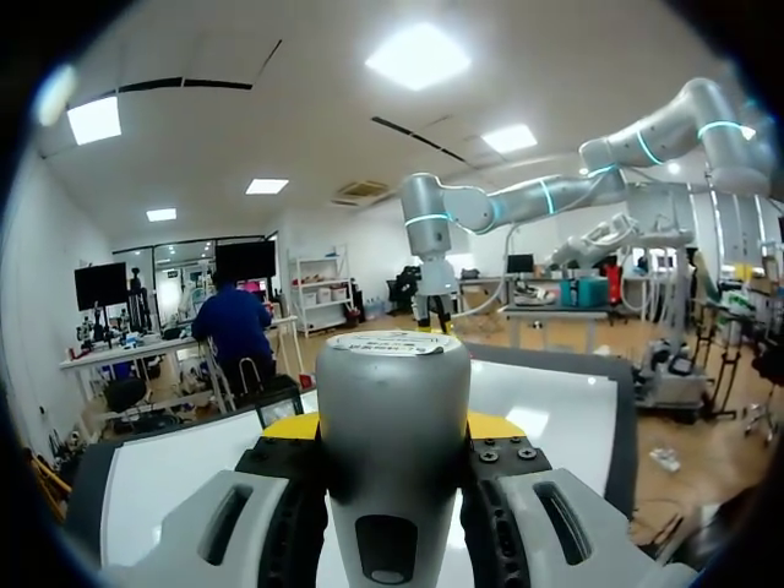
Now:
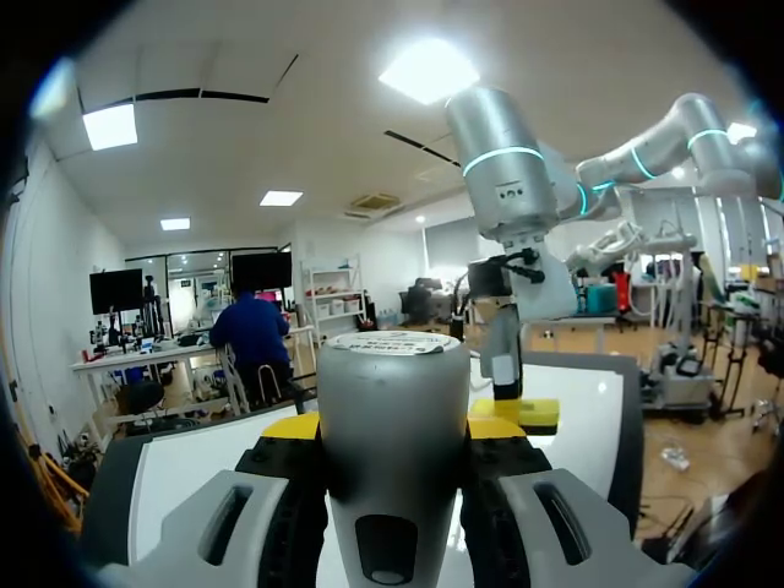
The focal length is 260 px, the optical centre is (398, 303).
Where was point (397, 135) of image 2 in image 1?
[385, 121]
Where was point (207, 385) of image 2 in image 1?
[193, 377]
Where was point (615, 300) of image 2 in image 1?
[606, 294]
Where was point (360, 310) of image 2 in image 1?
[347, 298]
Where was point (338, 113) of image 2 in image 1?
[324, 99]
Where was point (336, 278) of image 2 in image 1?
[323, 266]
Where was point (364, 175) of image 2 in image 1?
[351, 162]
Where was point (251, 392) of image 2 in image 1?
[234, 385]
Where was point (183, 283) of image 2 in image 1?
[170, 274]
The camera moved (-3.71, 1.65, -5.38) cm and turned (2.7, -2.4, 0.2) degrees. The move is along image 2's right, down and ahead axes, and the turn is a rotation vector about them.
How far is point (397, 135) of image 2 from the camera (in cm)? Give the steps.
Same point in image 1: (385, 121)
Lens distortion: too large to triangulate
Estimated depth ~ 236.1 cm
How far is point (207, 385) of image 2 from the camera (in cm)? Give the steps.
Same point in image 1: (193, 377)
Lens distortion: too large to triangulate
Estimated depth ~ 242.2 cm
